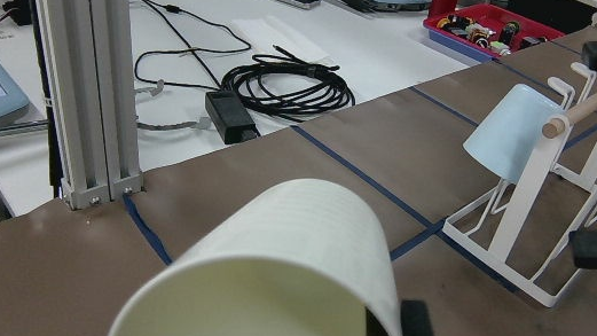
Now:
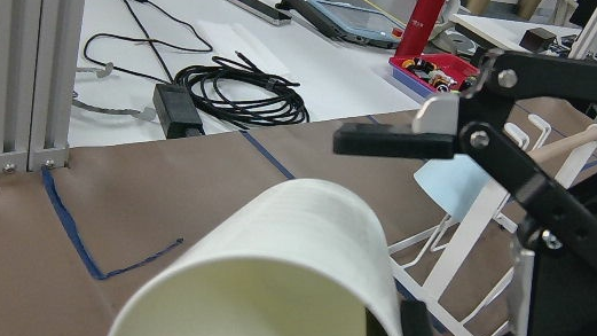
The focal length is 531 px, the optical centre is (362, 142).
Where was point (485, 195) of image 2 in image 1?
[537, 153]
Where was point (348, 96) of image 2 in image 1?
[389, 68]
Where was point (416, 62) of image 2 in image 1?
[451, 19]
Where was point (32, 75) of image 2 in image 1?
[98, 116]
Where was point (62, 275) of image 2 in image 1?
hidden
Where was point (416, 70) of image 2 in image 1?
[452, 28]
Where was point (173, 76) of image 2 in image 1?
[220, 81]
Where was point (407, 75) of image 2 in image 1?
[443, 34]
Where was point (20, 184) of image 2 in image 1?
[107, 214]
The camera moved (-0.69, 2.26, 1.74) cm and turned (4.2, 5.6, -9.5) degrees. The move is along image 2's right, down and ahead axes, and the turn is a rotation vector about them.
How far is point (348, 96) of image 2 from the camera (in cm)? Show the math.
In image 1: (389, 68)
Lens distortion: small
Without the rotation = (389, 68) rotated by (-4.2, -5.6, 9.5) degrees = (346, 108)
Disparity in y = 108 - 96 = 12 px
Pixels from centre = 108 - 142 = -34 px
Depth = (focal length * move down - pixels from centre * move ahead) / disparity = (531 * 2.26 - (-34) * 1.74) / 12 = (1200.06 - (-59.16)) / 12 = 1259.22 / 12 = 104.9 cm
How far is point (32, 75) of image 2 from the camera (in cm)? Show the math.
In image 1: (98, 116)
Lens distortion: small
Without the rotation = (98, 116) rotated by (-4.2, -5.6, 9.5) degrees = (36, 105)
Disparity in y = 105 - 75 = 30 px
Pixels from centre = 105 - 142 = -37 px
Depth = (focal length * move down - pixels from centre * move ahead) / disparity = (531 * 2.26 - (-37) * 1.74) / 30 = (1200.06 - (-64.38)) / 30 = 1264.44 / 30 = 42.1 cm
